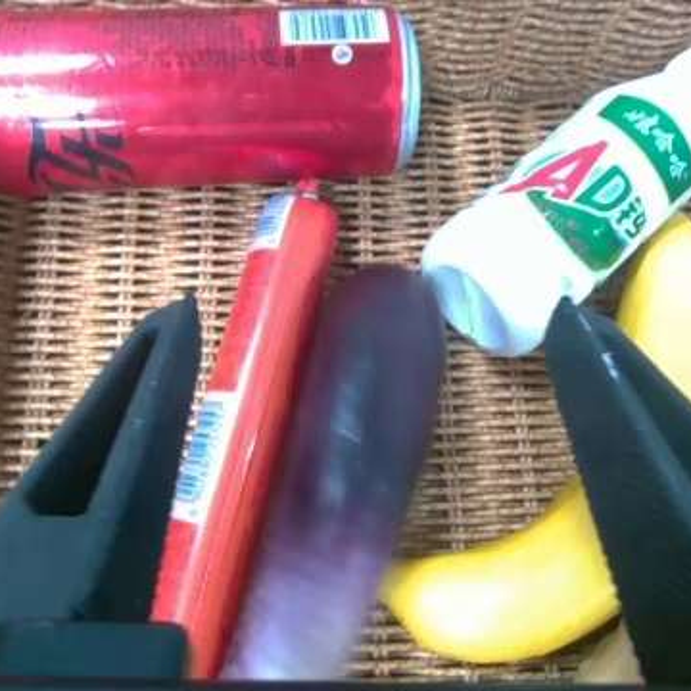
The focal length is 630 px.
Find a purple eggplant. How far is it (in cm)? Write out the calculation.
Position in the image: (371, 384)
Edge pixels: (280, 464), (410, 499)
Span in pixels = sqrt((410 - 280)^2 + (499 - 464)^2) = 135 px
True span: about 3.9 cm
Depth = focal length * true span / span in pixels = 630 * 3.9 / 135 = 18.2 cm
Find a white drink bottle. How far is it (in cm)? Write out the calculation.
Position in the image: (542, 238)
Edge pixels: (548, 137), (646, 237)
Span in pixels = sqrt((646 - 548)^2 + (237 - 137)^2) = 140 px
True span: about 4.6 cm
Depth = focal length * true span / span in pixels = 630 * 4.6 / 140 = 20.7 cm
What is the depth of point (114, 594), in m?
0.08
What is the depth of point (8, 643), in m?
0.06
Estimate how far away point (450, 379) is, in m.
0.23
